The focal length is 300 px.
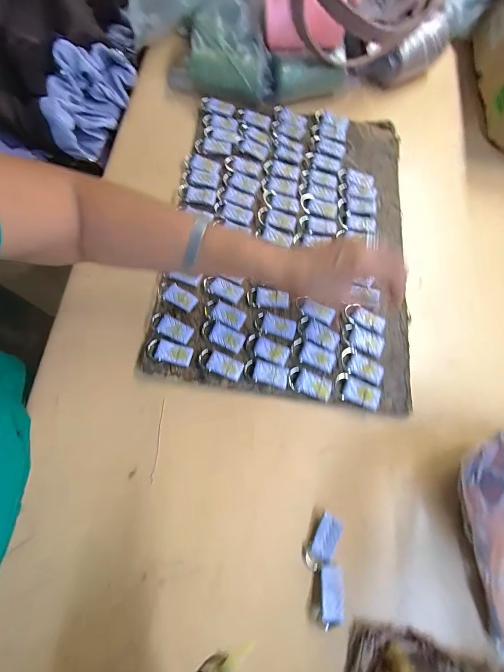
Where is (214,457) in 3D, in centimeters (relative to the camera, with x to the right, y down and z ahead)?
(-3.8, 12.1, 30.3)

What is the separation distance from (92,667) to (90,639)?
0.019 meters

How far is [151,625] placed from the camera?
0.265m

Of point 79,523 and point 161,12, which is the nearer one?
point 79,523

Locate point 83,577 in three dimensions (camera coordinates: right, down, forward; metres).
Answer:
(-0.151, 0.217, 0.274)

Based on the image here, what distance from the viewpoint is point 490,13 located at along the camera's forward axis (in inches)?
19.26

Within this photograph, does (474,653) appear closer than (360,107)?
Yes

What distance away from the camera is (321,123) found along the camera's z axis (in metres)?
0.443

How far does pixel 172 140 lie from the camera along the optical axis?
0.477 metres

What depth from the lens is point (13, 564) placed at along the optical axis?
0.890ft

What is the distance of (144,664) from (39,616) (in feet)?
0.332

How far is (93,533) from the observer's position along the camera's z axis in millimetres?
284

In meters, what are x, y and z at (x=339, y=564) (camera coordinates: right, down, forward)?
(0.081, 0.209, 0.279)

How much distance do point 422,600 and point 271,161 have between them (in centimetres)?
52.1

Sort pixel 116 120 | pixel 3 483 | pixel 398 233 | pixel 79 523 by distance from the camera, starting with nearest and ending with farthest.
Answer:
pixel 3 483 < pixel 79 523 < pixel 398 233 < pixel 116 120

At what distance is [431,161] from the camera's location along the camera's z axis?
1.448 feet

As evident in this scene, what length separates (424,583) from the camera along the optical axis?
0.282 metres

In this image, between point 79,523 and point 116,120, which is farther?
point 116,120

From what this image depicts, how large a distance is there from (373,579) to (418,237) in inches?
15.27

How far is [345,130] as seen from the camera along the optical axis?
44.0 centimetres

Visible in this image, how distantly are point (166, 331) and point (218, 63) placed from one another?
0.389 m

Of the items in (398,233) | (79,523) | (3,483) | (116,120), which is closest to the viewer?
(3,483)

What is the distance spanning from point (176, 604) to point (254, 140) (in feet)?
1.786
